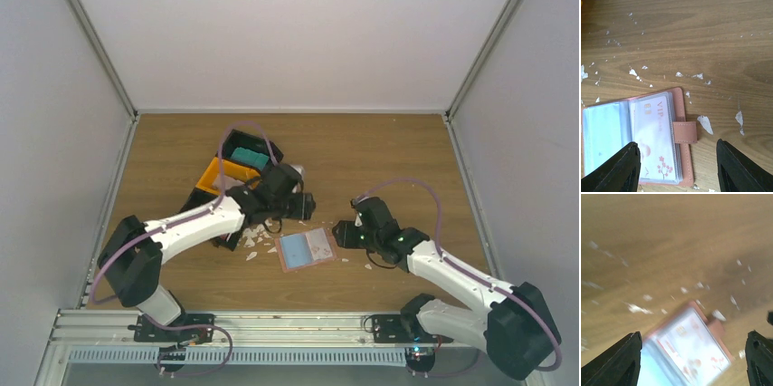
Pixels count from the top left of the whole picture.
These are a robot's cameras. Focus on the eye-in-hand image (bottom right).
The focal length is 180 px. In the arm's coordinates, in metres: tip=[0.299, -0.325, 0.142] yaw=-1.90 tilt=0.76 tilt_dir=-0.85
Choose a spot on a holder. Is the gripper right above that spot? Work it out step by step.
Holder: at (718, 327)
Going straight down, the gripper lands at: (647, 328)
Error right in the picture ≈ 0.096 m
Error up in the picture ≈ -0.003 m
Picture right, in the arm's axes = (cos(yaw), sin(yaw)) = (cos(-1.90), sin(-1.90)) = (-0.323, -0.946)
Picture up, in the arm's axes = (-sin(yaw), cos(yaw)) = (0.946, -0.323)
Move = error right × picture right + error up × picture up = 0.096 × (-0.323, -0.946) + (-0.003) × (0.946, -0.323) = (-0.034, -0.090) m
Target = tip + move = (0.299, -0.325) + (-0.034, -0.090) = (0.265, -0.415) m
Distance to move = √((-0.034)² + (-0.090)²) = 0.096 m
Lined up (within 0.02 m)? 0.096 ≥ 0.02, so no
